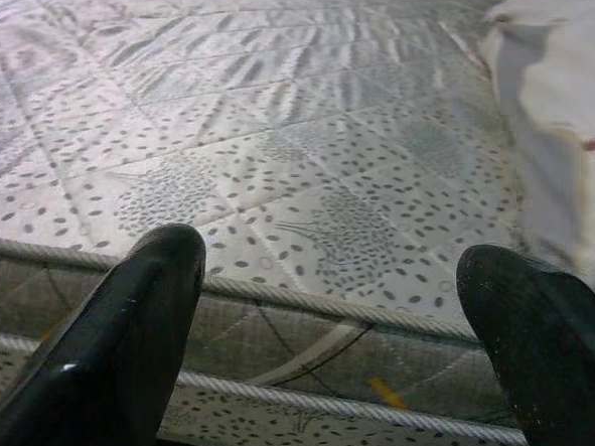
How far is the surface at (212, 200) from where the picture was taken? I'd say 12.4 in.
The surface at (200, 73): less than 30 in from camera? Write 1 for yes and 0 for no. 1
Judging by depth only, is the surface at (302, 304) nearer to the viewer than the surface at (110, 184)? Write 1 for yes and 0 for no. 1
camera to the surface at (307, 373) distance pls 10.2 in.
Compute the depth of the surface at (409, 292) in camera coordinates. Looks like 10.5 in.
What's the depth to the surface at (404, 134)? 17.2 in.
